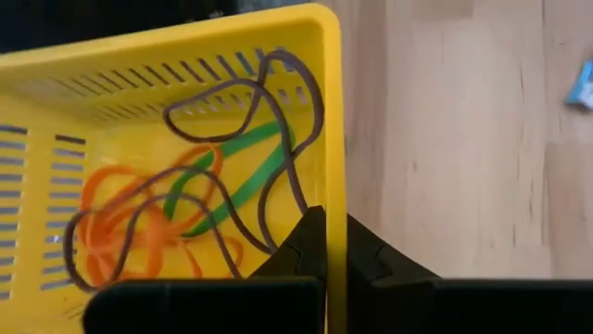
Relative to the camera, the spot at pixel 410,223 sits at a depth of 0.22m.
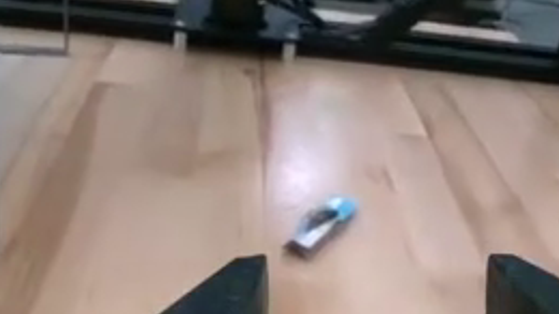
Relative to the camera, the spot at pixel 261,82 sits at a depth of 0.63m.
